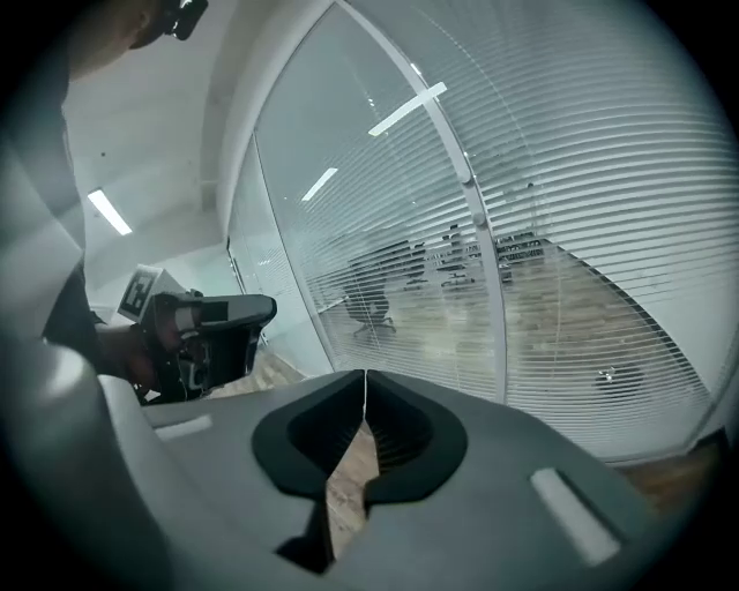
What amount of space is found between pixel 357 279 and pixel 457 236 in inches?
15.05

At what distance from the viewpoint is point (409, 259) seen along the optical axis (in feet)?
1.611

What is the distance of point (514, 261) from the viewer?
33.4 centimetres

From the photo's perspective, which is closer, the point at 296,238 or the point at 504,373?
the point at 504,373

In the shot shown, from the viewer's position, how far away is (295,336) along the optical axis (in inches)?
48.51

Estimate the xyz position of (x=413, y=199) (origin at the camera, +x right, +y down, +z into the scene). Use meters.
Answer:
(0.115, -0.244, 0.422)

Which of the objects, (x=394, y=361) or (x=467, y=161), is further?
(x=394, y=361)

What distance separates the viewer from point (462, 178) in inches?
13.06

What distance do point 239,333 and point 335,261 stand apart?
0.561 meters

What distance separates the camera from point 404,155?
38.8 centimetres

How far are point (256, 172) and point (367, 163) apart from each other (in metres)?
0.978

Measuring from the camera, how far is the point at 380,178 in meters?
0.458

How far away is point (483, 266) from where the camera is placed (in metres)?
0.370

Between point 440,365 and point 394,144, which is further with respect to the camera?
point 440,365

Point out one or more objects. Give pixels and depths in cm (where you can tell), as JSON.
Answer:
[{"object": "pale frame post", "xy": [491, 289], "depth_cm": 37.3}, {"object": "office chair", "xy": [371, 308], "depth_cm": 65.2}, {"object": "window blinds", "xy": [599, 230]}]

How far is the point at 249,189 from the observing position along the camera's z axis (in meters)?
1.062

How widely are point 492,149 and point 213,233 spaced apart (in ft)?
12.821

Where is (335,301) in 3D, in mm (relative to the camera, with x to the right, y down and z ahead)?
(-160, 48, 786)
